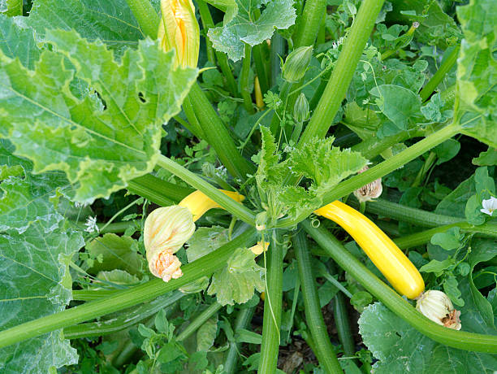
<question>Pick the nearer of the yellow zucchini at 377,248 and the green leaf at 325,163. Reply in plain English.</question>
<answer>The green leaf is nearer.</answer>
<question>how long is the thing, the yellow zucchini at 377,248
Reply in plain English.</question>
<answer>It measures roughly 187 mm.</answer>
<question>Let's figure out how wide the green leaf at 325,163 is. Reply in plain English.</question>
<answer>Around 92 mm, I'd say.</answer>
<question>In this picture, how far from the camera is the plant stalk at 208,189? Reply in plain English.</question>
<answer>Looks like 990 mm.</answer>
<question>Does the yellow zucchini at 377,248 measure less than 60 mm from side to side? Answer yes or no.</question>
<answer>yes</answer>
